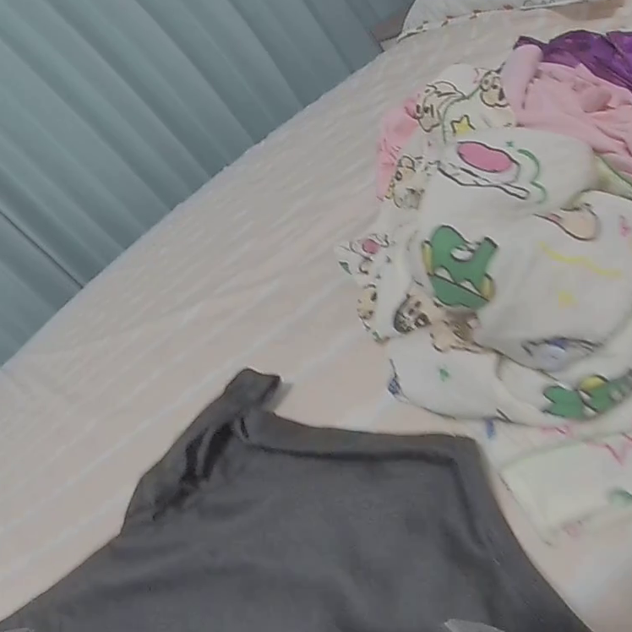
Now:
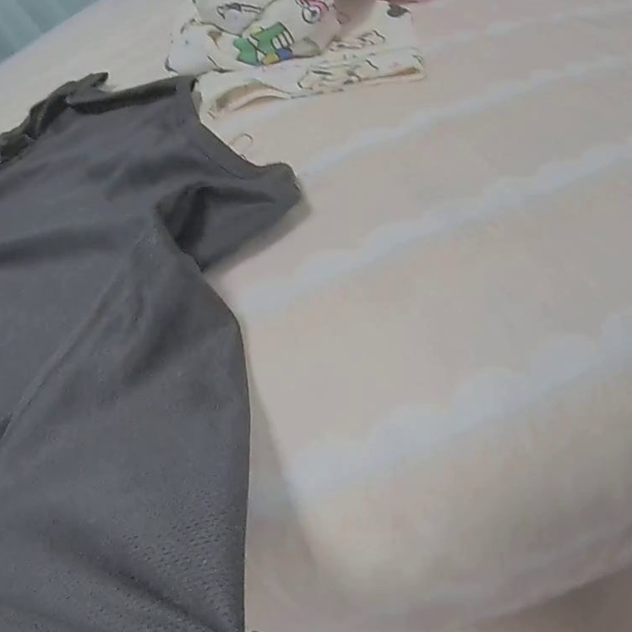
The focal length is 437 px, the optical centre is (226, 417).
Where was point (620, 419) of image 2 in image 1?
out of view
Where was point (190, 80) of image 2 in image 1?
[468, 445]
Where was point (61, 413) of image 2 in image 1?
out of view
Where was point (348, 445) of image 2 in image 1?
out of view
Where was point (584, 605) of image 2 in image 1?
out of view
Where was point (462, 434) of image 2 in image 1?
out of view
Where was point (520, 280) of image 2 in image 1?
out of view
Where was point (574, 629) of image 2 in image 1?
out of view
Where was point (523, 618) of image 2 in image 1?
out of view
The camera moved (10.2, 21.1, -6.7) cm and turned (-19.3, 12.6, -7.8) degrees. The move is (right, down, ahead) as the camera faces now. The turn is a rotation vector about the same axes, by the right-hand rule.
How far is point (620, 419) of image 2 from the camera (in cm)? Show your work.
Same point in image 1: out of view, so can't triangulate
Depth ≈ 11.1 cm
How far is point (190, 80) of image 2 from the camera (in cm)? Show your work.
Same point in image 1: (468, 445)
Lens distortion: too large to triangulate
Depth ≈ 27.5 cm
